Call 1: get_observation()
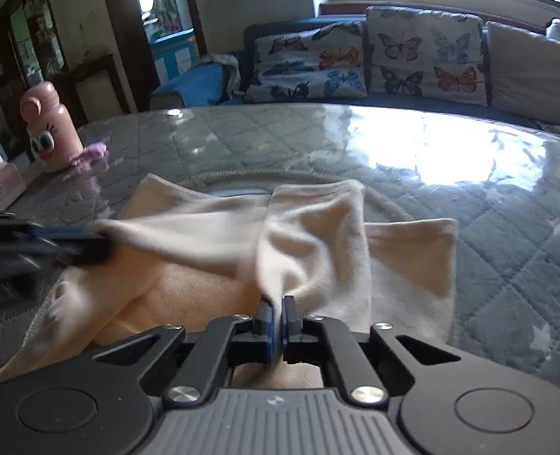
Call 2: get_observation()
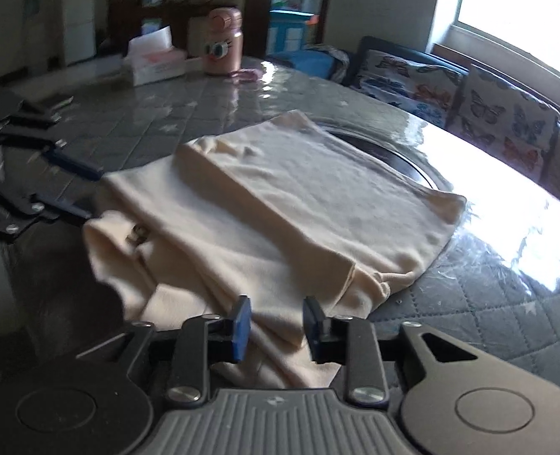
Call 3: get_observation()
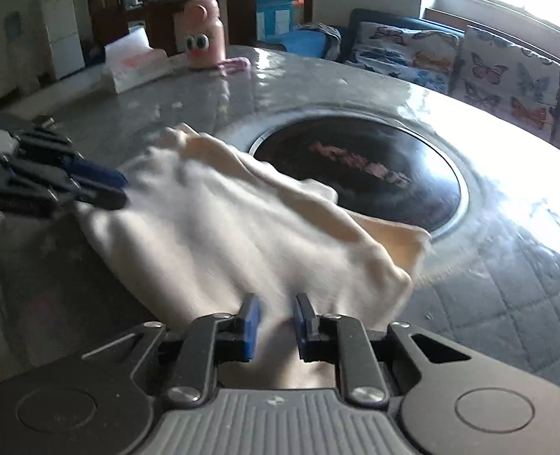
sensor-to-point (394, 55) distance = 1.47m.
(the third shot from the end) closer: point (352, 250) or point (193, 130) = Point (352, 250).
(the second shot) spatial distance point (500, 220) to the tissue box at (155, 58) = 0.67m.
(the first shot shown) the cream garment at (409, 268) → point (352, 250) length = 0.04m.
